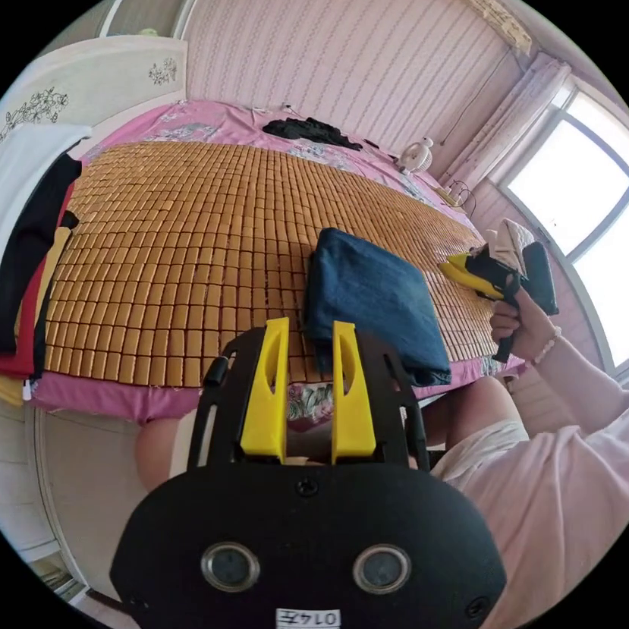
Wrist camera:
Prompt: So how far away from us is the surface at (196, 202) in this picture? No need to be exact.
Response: 439 millimetres.

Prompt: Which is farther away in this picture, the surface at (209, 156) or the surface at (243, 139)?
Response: The surface at (243, 139).

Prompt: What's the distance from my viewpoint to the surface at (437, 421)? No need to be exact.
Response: 561 millimetres.

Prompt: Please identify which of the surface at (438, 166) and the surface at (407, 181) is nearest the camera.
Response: The surface at (407, 181).

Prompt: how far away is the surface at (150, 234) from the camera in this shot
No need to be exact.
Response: 348 millimetres.

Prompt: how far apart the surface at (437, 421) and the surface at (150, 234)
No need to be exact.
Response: 911 millimetres.

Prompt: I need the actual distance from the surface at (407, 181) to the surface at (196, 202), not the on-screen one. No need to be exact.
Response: 1311 millimetres.

